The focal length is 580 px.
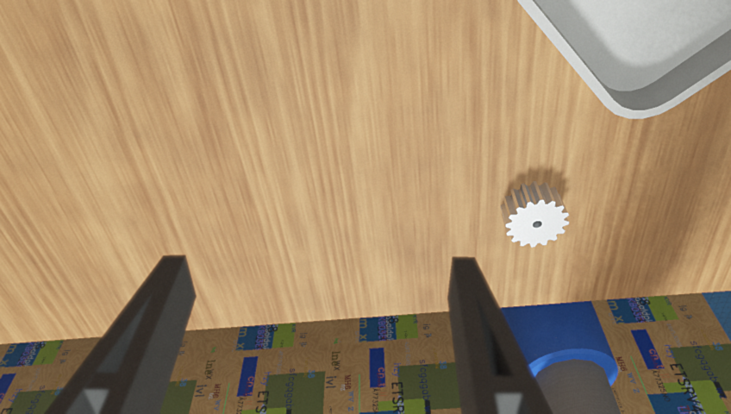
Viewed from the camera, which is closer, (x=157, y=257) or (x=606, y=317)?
(x=157, y=257)

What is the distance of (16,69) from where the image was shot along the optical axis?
0.351 m

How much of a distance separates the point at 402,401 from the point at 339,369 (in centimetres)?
9.2

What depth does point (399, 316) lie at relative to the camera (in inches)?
31.07

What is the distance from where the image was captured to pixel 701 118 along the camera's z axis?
0.377 meters

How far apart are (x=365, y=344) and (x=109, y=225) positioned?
414mm

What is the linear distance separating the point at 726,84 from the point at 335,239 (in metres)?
0.280

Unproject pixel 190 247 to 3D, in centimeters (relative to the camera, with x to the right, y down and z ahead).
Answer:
(-13.5, 3.2, 44.8)

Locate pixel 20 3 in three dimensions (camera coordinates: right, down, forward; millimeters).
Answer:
(-194, -115, 326)

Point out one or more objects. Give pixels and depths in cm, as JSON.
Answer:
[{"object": "gear", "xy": [534, 214], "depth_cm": 40.0}]

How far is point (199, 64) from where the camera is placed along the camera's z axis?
1.149 feet

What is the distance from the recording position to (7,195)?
1.357 feet

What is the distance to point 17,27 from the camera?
33.5 cm

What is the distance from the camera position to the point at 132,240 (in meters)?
0.442

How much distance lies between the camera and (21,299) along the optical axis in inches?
19.08

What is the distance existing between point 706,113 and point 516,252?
161 millimetres

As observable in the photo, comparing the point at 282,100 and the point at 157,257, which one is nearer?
the point at 282,100

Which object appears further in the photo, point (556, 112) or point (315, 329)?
point (315, 329)
